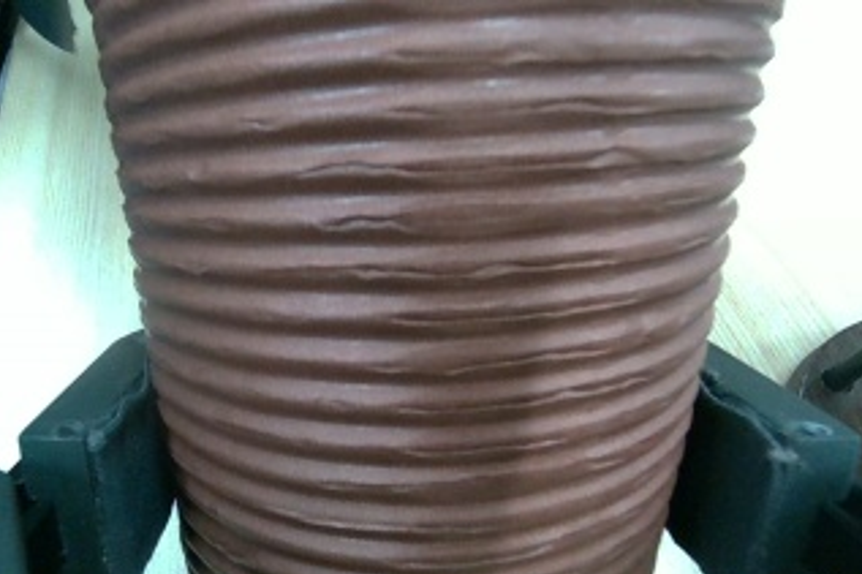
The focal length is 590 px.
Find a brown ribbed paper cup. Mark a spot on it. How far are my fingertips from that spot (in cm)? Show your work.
Where the fingertips would meet: at (401, 360), depth ≈ 11.2 cm
Brown ribbed paper cup: at (431, 178), depth ≈ 4.7 cm
Forward = object depth − fingertip depth = 4.7 − 11.2 = -6.5 cm
Right of the fingertips ≈ -0.3 cm
Down from the fingertips ≈ -1.8 cm
Straight-line distance = √(forward² + right² + down²) = √((-6.5)² + (-0.3)² + (-1.8)²) = 6.8 cm
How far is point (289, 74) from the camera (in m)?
0.05
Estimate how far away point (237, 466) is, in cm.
6.1
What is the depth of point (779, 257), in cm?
21.8
